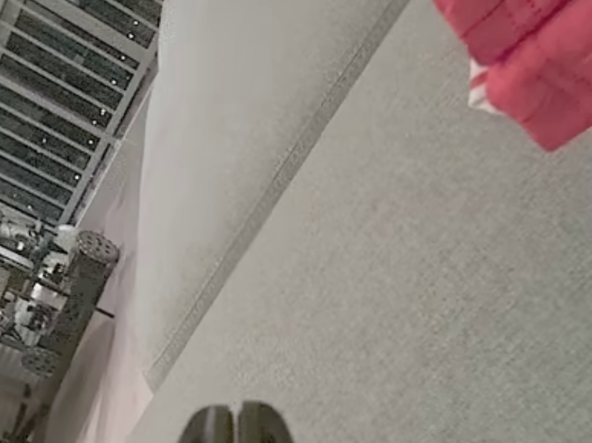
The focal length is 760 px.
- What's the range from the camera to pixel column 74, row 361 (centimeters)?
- Roughly 315.9 cm from the viewpoint.
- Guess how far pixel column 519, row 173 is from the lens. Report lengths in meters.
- Maybe 0.257 m.
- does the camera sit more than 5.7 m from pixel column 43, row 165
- no
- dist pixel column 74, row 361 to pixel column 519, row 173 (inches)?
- 123.4 in
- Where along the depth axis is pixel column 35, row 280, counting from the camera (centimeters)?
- That's 311.7 cm.
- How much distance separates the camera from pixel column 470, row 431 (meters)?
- 0.220 m or so.
